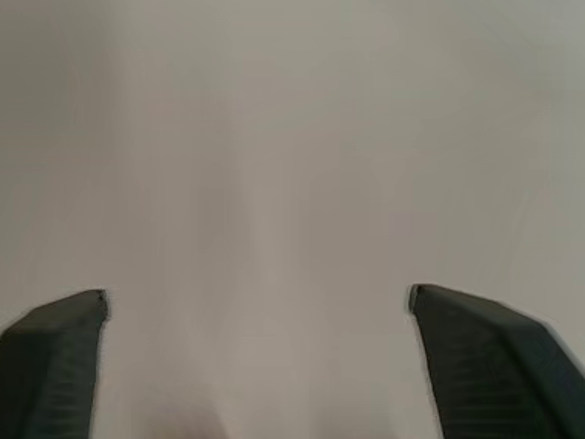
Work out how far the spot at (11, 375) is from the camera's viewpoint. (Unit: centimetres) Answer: Around 6.5cm.
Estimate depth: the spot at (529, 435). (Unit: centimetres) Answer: Around 6.7cm.
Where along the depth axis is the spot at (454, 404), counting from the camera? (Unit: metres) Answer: Around 0.087m.
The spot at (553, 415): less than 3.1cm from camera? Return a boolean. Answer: False
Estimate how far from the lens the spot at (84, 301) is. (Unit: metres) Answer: Around 0.096m.
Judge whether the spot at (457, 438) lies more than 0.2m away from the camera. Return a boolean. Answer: False
